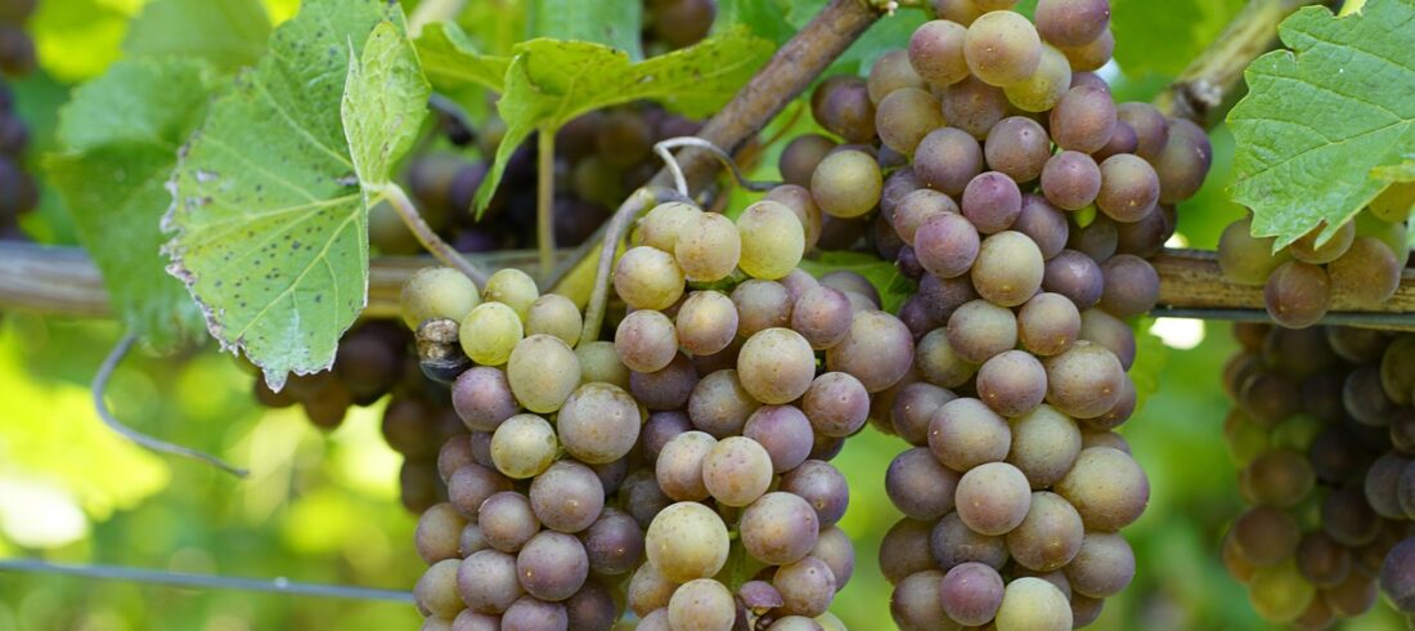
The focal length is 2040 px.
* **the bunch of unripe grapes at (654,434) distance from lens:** 405 millimetres
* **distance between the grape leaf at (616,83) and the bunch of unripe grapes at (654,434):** 108 millimetres
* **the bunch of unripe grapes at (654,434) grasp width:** 83 millimetres
